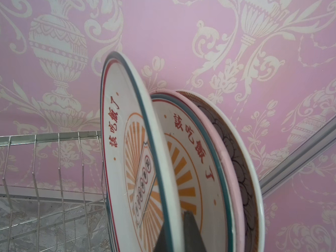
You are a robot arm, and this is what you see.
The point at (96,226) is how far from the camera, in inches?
Maybe 18.3 in.
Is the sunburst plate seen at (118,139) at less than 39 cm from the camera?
Yes
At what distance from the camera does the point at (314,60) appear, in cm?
I'd say 29.8 cm.
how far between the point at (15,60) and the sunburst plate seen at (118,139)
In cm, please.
Around 24.8 cm.
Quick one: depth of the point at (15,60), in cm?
It's about 28.4 cm away.
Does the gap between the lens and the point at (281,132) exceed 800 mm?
No
